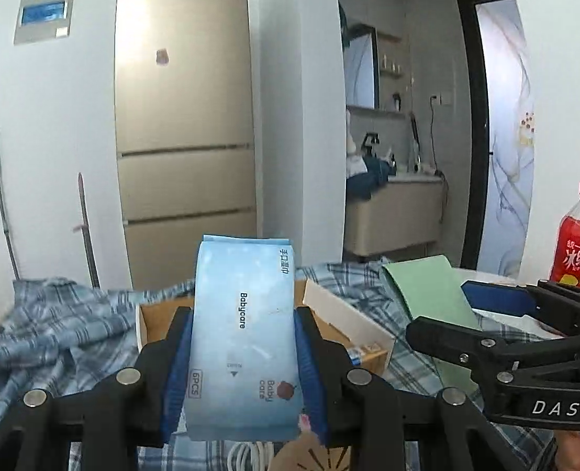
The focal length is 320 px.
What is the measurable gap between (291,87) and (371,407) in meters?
1.521

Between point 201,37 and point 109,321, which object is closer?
point 109,321

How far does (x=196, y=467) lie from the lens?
0.189 meters

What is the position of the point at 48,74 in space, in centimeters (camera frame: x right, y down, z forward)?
(-117.1, -81.9, 111.5)

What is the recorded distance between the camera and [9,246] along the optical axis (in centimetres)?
119.1

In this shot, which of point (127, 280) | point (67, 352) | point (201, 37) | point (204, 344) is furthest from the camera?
point (127, 280)

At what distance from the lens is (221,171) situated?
1171mm

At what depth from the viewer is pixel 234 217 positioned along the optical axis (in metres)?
1.238

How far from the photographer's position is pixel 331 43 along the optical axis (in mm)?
1332

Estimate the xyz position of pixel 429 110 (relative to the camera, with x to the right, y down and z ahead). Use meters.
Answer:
(1.043, -0.889, 2.068)

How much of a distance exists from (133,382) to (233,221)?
1190mm

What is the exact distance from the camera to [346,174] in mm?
1563

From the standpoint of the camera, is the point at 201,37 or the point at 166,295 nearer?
the point at 166,295

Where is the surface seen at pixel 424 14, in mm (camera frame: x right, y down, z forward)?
(1081, -1625, 1850)

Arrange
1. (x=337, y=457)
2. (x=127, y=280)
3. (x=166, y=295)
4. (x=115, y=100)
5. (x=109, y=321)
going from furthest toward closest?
1. (x=127, y=280)
2. (x=115, y=100)
3. (x=166, y=295)
4. (x=109, y=321)
5. (x=337, y=457)

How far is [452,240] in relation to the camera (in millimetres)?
2073

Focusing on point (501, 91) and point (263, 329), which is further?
point (501, 91)

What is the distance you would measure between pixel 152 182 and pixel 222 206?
284 millimetres

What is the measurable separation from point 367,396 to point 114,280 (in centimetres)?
175.8

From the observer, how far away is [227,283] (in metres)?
0.119

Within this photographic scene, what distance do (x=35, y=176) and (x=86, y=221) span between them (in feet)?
1.608

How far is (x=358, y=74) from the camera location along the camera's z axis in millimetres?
2084

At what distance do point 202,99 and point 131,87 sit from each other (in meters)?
0.265
